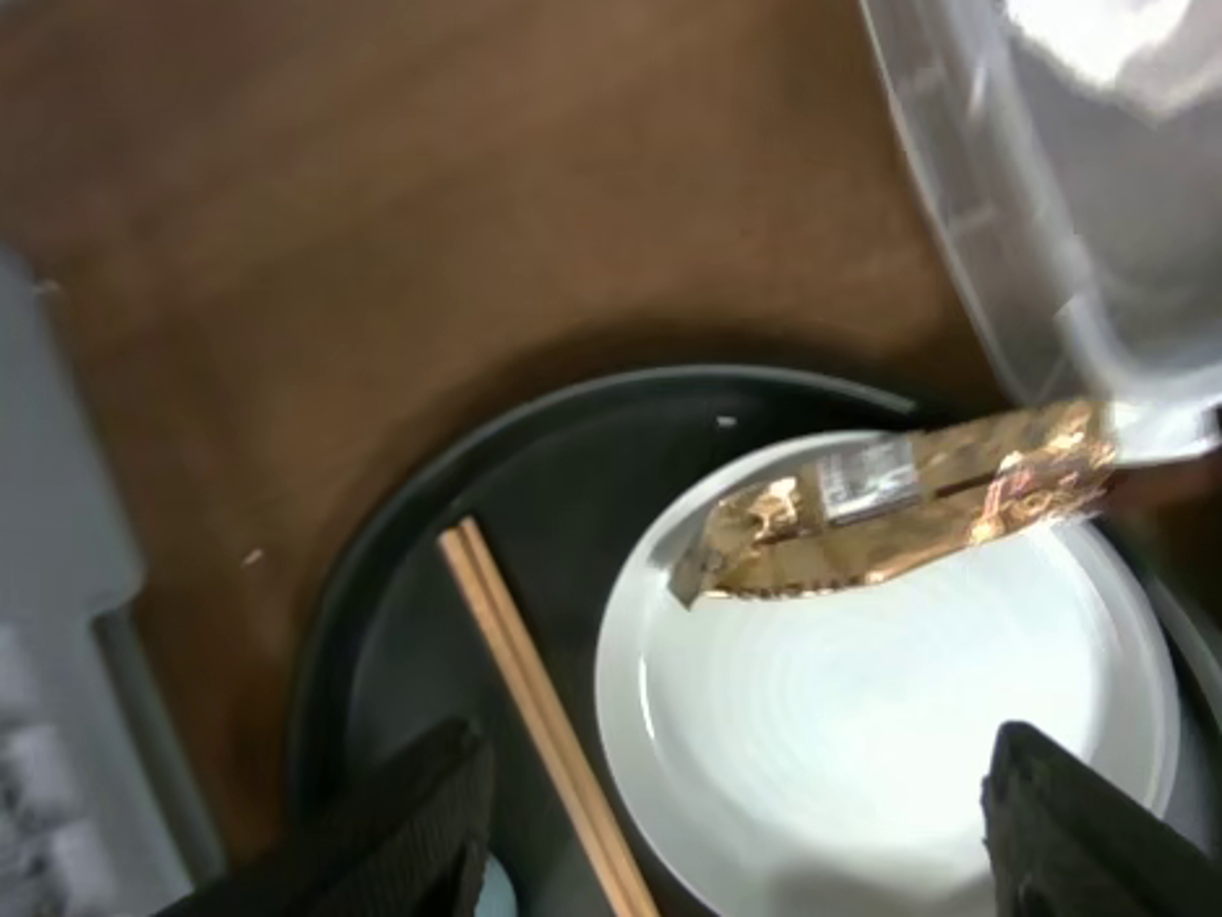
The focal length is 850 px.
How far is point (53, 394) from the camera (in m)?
0.356
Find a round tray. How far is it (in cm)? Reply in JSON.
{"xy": [574, 467], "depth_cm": 31.2}
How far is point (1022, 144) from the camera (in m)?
0.185
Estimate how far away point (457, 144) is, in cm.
31.3
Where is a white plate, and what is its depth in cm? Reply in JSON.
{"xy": [801, 715], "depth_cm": 30.3}
